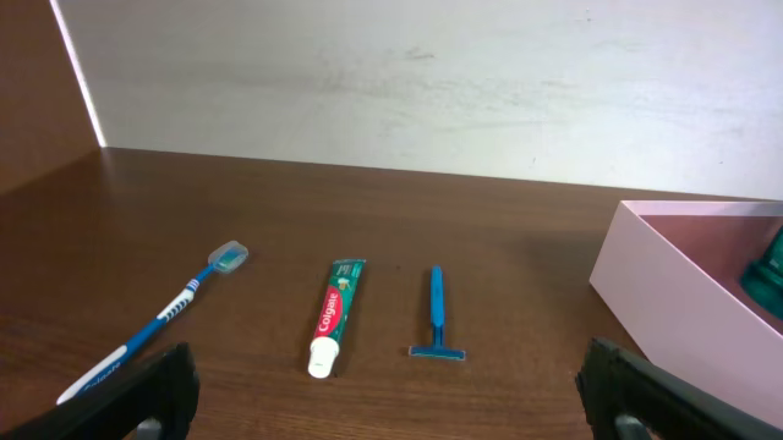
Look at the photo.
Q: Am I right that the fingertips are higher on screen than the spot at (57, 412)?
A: yes
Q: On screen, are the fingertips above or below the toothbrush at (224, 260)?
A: below
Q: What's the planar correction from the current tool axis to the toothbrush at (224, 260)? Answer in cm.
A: 16.3 cm left / 13.1 cm down
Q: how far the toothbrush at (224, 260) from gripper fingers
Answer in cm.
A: about 33.0 cm
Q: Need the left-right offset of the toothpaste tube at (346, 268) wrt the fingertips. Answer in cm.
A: 4.4 cm left
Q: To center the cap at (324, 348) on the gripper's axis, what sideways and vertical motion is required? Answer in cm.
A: 4.9 cm left / 13.6 cm down
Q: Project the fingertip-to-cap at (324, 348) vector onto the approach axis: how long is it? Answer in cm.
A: about 14.5 cm
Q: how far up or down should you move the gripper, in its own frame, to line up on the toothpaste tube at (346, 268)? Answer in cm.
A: 13.5 cm down
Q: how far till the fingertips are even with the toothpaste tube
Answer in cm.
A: about 25.0 cm
